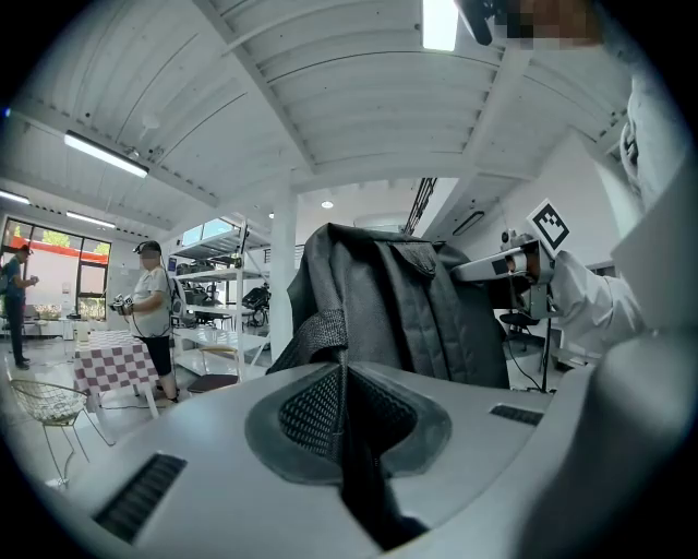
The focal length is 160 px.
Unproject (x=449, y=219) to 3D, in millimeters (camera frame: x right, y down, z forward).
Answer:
(2560, -1473, 3563)

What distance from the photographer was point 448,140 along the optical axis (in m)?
1.416

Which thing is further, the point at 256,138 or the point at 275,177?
the point at 275,177

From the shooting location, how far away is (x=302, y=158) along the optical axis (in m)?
1.598

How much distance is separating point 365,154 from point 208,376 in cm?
297.9

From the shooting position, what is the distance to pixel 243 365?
137.9 cm

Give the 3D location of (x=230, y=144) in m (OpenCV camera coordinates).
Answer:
(-1.355, -1.575, 1.353)

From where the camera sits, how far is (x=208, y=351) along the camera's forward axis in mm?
1200

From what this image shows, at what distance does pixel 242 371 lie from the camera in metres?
1.354

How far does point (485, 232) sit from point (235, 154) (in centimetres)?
487.4

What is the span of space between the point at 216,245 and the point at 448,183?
3.515 m

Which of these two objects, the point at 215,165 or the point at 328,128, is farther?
the point at 215,165

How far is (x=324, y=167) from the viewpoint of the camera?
75.43 inches

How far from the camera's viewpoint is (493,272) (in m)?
0.173

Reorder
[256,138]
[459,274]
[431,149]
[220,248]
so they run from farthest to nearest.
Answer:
[220,248] > [431,149] > [256,138] > [459,274]

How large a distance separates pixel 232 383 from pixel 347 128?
2.708 metres

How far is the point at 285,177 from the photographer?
1.976 m
